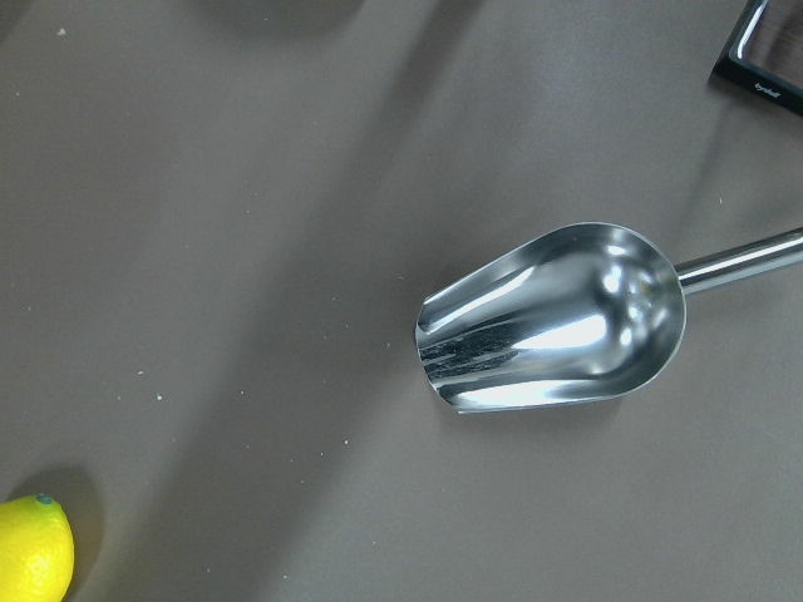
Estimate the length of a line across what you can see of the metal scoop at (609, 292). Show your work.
Physical span ≈ 9.5 cm
Edge pixels: (602, 223), (621, 395)
Span in the image = √((621 − 602)² + (395 − 223)²) = 173 px
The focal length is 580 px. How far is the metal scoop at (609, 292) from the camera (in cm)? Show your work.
Distance from the camera = focal length × physical span / span in the image = 580 × 9.5 / 173 = 31.8 cm
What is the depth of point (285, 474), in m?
0.35
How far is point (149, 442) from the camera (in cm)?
35.2
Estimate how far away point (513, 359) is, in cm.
33.3
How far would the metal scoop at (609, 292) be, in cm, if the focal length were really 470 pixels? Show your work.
Distance from the camera = focal length × physical span / span in the image = 470 × 9.5 / 173 = 25.8 cm
